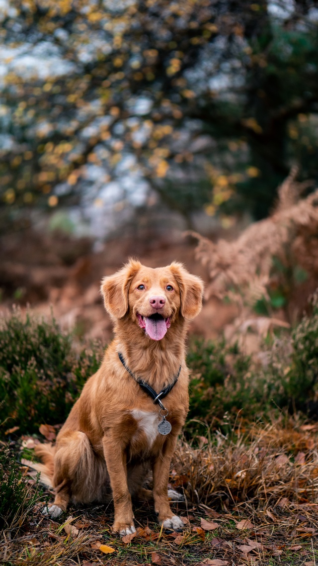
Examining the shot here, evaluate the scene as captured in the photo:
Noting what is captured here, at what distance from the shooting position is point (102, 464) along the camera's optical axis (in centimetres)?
321

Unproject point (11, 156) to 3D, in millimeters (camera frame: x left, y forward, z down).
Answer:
(2715, 8969, -2313)

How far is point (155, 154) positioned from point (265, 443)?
20.5ft

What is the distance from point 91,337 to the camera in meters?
5.21

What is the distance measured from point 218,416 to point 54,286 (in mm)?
7691

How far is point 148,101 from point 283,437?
264 inches

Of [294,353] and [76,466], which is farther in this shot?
[294,353]

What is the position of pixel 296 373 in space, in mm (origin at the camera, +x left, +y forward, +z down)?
(-1323, 4703, 868)

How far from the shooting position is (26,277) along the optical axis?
11562 millimetres

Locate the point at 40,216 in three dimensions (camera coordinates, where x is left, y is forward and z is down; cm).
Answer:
(253, 1045, -142)

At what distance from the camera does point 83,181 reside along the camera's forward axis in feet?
30.7

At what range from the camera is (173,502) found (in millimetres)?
3344

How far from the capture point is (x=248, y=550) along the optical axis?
285 centimetres

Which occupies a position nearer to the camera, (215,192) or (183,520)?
(183,520)

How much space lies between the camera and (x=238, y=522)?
3.16 m

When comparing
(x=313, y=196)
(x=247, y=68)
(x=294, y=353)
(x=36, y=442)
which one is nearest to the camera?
(x=36, y=442)

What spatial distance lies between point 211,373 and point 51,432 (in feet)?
5.26

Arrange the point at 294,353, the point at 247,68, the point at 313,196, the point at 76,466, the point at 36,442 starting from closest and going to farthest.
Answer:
the point at 76,466
the point at 36,442
the point at 294,353
the point at 313,196
the point at 247,68

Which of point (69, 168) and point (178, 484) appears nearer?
point (178, 484)

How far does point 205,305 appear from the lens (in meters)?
10.2

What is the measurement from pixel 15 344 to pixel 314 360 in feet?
9.54

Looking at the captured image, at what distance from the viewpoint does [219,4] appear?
7.86m

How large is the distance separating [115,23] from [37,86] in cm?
176
